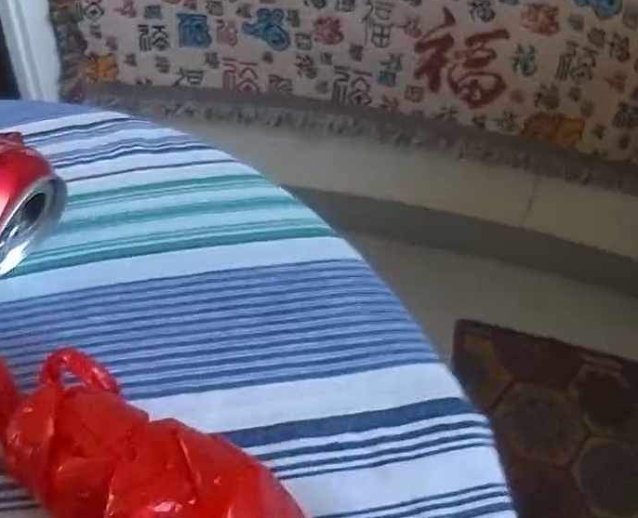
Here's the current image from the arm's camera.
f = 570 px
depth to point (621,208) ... 788 mm
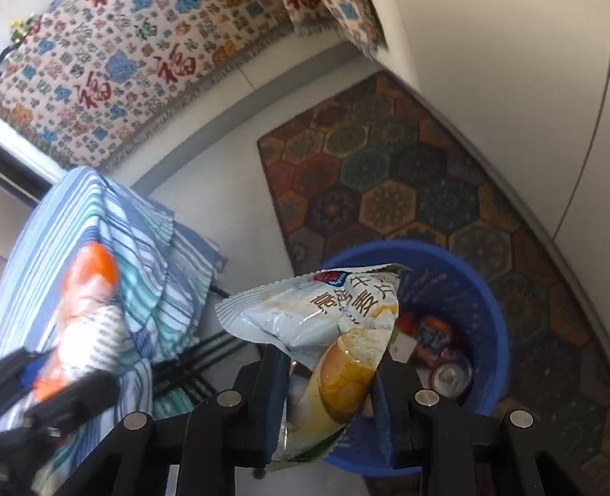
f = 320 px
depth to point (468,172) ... 617 mm
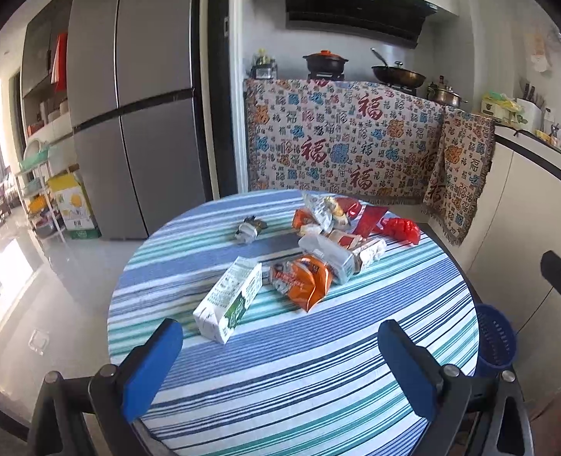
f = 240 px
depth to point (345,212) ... 515 mm
